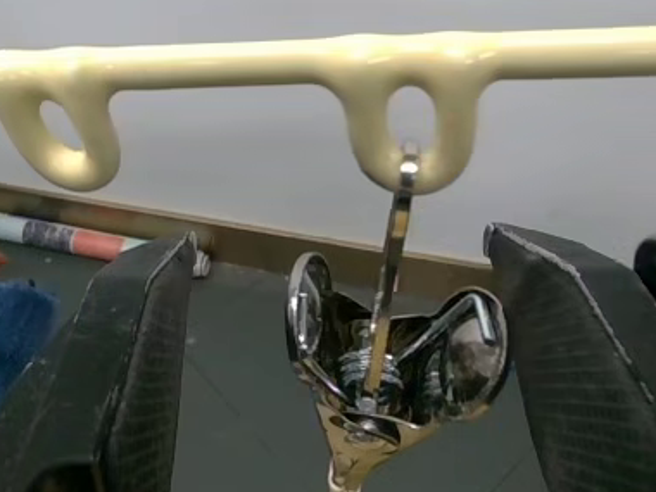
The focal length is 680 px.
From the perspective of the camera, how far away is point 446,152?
0.10 metres

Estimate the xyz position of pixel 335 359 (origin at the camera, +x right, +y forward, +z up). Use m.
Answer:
(0.001, 0.109, -0.018)

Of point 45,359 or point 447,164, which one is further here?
point 447,164

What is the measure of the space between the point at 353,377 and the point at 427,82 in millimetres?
48

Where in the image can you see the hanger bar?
(247, 69)

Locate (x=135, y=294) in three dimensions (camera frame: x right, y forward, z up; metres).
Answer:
(-0.023, 0.078, -0.006)

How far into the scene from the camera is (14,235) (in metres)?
1.11

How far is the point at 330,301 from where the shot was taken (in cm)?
11.1

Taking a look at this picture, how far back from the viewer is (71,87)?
0.09m

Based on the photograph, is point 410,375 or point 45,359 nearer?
point 45,359

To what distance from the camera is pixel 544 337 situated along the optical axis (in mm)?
90

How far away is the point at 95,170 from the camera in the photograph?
103 millimetres

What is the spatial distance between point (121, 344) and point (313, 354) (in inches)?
1.74

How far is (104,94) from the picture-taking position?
92mm

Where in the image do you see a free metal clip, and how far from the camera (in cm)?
[394, 363], 10.7 cm

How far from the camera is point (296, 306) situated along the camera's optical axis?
0.11 meters

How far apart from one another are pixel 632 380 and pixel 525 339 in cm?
2.8

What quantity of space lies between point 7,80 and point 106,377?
0.05 metres
